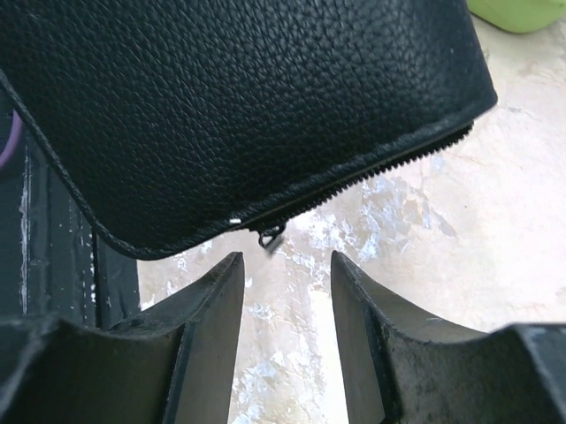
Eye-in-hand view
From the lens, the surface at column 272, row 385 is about 32.7 cm away.
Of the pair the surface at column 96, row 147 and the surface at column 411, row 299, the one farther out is the surface at column 411, row 299.
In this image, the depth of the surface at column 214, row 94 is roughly 7.8 cm.
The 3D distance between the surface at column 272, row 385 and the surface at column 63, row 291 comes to 22.2 cm.
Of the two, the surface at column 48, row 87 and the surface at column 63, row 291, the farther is the surface at column 63, row 291.
